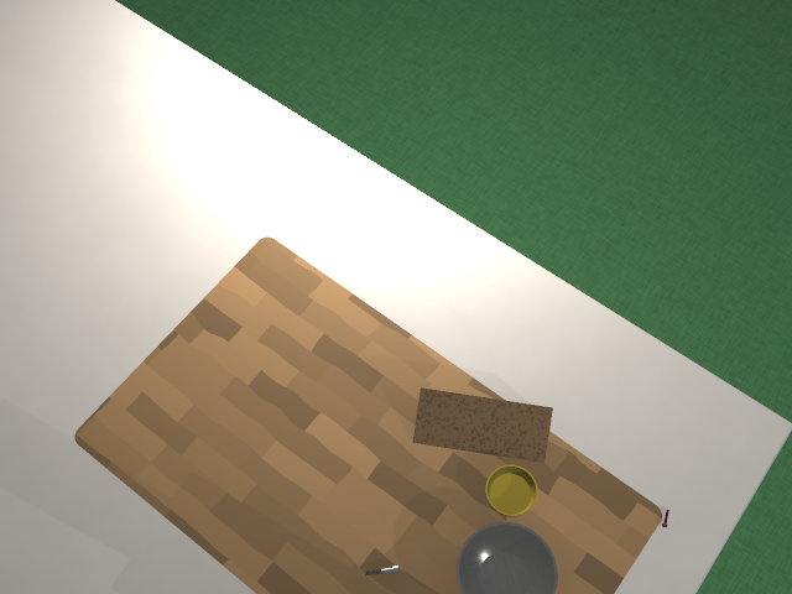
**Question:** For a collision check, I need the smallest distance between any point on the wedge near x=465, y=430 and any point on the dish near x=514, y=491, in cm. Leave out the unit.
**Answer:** 1.6

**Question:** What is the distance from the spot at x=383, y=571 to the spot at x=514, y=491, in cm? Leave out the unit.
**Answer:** 16.5

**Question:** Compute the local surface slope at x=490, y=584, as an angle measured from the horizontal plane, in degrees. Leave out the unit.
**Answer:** 0

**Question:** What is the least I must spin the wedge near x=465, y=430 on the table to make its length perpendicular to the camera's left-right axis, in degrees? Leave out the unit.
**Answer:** 81

